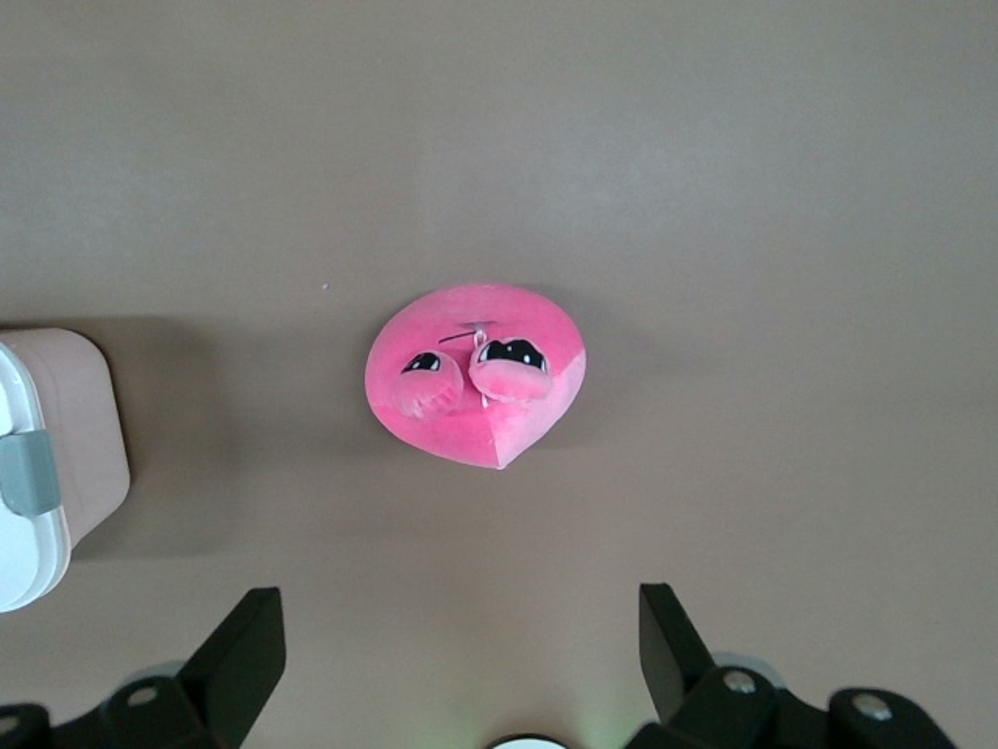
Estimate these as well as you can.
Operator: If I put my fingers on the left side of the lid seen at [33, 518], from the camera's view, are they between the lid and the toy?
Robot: No.
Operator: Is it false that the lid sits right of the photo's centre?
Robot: Yes.
